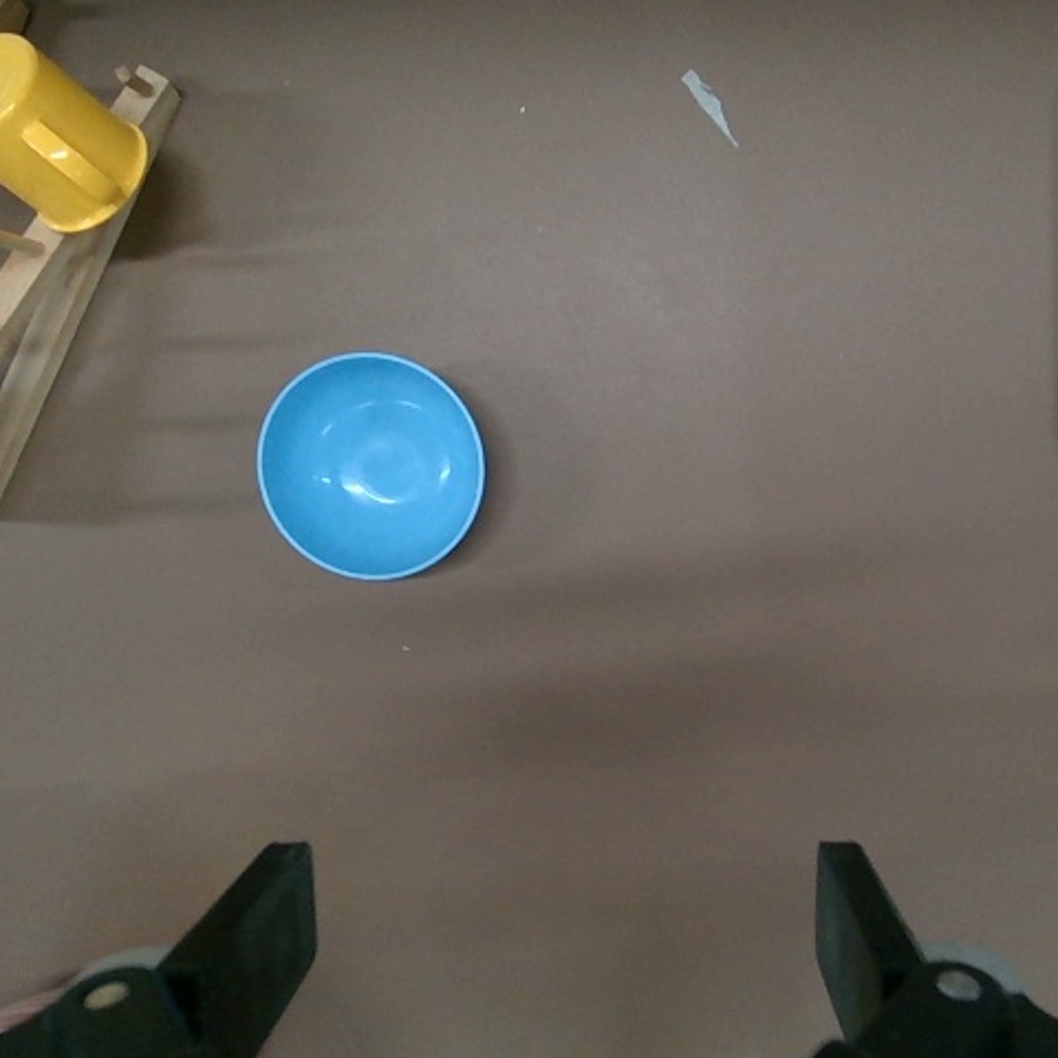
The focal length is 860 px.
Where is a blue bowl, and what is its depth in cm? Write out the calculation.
Pixel: (366, 446)
Endpoints: (258, 466), (483, 466)
Size in pixels = 483 - 258 = 225 px
Actual size ≈ 13.4 cm
Depth = focal length × actual size / size in pixels = 860 × 13.4 / 225 = 51.2 cm
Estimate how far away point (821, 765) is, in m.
0.587
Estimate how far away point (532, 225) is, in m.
0.534
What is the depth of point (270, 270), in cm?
53.6
